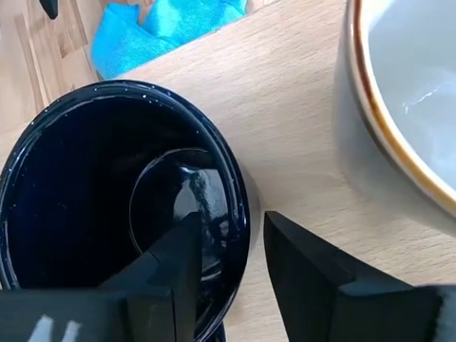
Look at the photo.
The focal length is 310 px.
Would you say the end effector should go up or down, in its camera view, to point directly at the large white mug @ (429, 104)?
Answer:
Up.
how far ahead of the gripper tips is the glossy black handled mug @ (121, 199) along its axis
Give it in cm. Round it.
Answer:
6 cm.
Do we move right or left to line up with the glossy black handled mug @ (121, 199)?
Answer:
Left.
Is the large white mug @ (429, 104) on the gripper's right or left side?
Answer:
Right.
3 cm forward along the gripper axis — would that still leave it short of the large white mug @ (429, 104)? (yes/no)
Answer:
Yes.
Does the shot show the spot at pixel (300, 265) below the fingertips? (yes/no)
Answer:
Yes.
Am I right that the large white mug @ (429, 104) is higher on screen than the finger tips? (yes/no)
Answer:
Yes.
